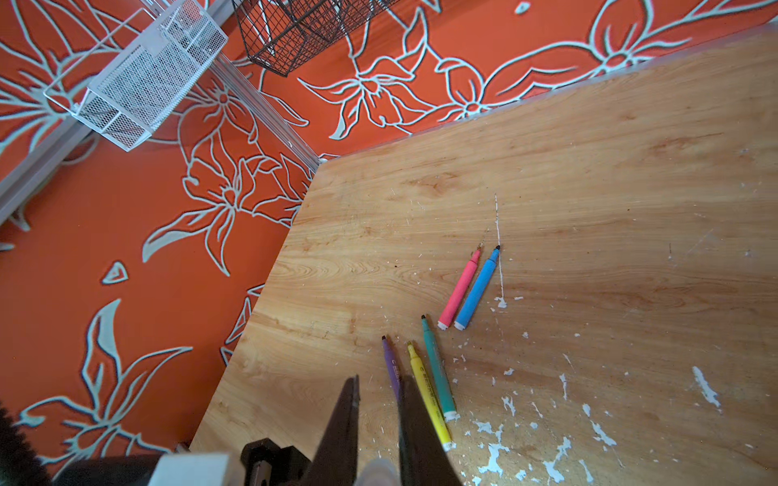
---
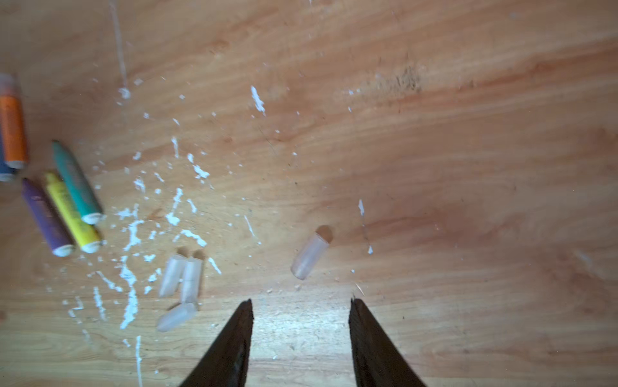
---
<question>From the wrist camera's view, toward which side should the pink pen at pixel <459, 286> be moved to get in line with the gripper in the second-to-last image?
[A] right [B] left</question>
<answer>[B]</answer>
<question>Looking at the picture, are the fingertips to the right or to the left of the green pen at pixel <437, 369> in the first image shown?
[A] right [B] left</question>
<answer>[B]</answer>
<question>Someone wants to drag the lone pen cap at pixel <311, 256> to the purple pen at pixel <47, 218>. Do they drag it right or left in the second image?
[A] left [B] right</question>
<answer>[A]</answer>
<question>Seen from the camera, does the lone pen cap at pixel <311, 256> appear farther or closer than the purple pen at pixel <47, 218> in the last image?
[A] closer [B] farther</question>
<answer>[A]</answer>
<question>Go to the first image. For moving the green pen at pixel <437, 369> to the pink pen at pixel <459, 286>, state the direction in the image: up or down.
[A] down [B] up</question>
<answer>[B]</answer>
